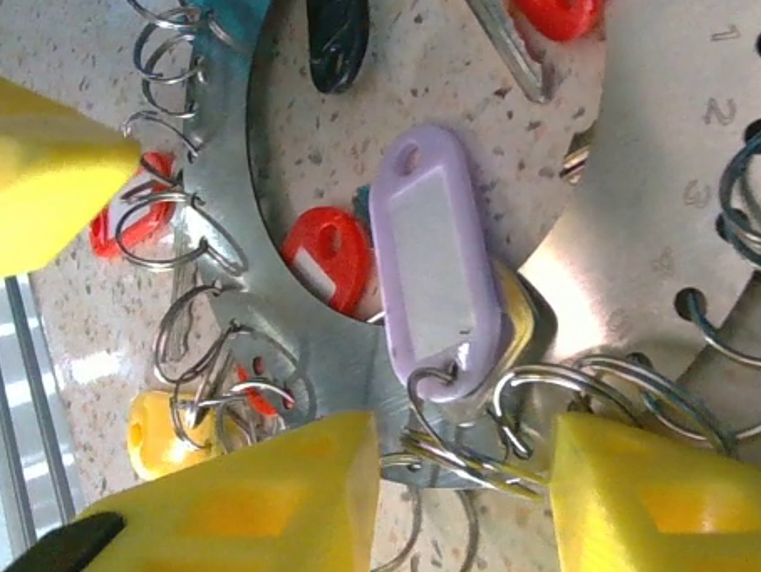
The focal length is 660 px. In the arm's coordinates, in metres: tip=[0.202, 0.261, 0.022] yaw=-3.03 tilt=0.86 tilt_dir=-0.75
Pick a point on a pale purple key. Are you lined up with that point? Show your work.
Pale purple key: pixel (438, 284)
Spot straight below the gripper: (500, 432)
Error right in the image: about -0.009 m
Error up in the image: about 0.023 m
Image right, in the arm's axes = (cos(yaw), sin(yaw)) = (cos(-3.03), sin(-3.03)) = (-0.994, -0.111)
Image up, in the arm's axes = (-sin(yaw), cos(yaw)) = (0.111, -0.994)
Move = error right * image right + error up * image up = -0.009 * (-0.994, -0.111) + 0.023 * (0.111, -0.994) = (0.011, -0.022) m
Goal = tip + move = (0.202, 0.261) + (0.011, -0.022) = (0.213, 0.239) m
Length of the move = sqrt(0.011^2 + (-0.022)^2) = 0.025 m
Lined up (within 0.02 m)? 0.025 >= 0.02, so no
